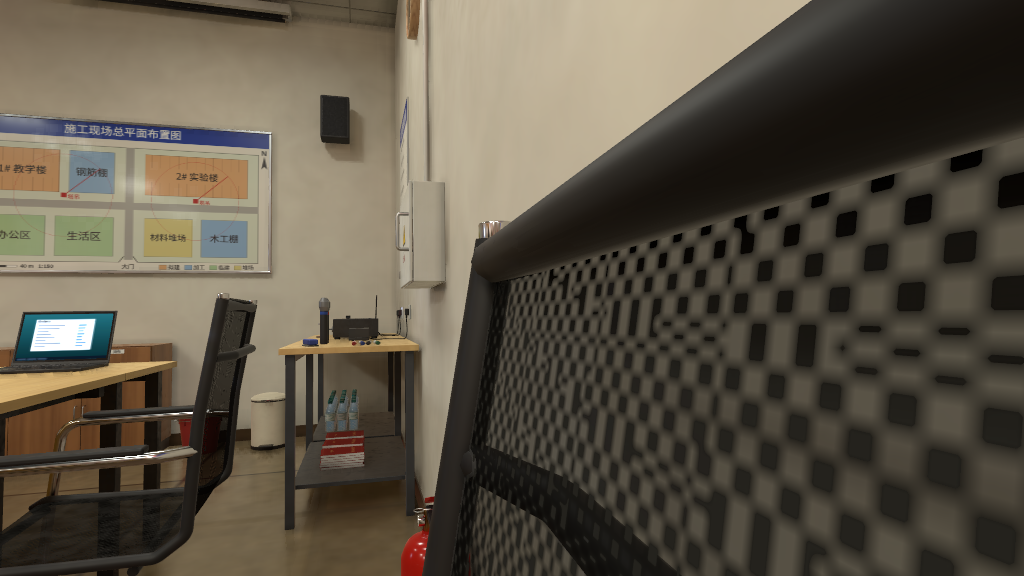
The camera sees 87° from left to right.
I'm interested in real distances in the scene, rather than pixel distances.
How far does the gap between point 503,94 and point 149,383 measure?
213.8 cm

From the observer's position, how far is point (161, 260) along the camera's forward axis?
4.02m

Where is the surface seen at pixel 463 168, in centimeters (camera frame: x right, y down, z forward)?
(-13.5, -33.3, 149.4)

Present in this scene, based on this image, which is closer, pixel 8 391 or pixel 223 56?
pixel 8 391

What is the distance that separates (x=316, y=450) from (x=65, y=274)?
248.0 centimetres

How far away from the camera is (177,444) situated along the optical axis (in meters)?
3.99

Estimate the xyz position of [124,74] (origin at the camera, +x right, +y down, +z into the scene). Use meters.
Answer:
(-2.915, -1.606, 4.034)

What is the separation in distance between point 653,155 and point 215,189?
4.71 meters

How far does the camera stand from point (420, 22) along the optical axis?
258.4 centimetres

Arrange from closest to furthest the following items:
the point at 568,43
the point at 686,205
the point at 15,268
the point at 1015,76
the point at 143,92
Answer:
1. the point at 1015,76
2. the point at 686,205
3. the point at 568,43
4. the point at 15,268
5. the point at 143,92

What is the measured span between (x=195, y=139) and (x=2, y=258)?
1517 mm

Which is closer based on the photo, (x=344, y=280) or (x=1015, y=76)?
(x=1015, y=76)

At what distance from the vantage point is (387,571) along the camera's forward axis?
1.97 meters

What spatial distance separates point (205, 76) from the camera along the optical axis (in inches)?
164.67

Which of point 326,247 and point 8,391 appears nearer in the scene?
point 8,391

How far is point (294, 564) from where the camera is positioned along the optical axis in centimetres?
203.8

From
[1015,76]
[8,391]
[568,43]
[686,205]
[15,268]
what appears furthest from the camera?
[15,268]

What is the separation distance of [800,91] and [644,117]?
496mm

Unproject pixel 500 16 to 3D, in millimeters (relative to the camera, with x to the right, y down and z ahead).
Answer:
(-23, -552, 1091)

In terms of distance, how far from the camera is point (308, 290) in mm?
4304

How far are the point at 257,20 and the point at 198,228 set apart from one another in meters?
1.74

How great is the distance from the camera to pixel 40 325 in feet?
7.10

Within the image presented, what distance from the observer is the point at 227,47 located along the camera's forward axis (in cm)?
423.6
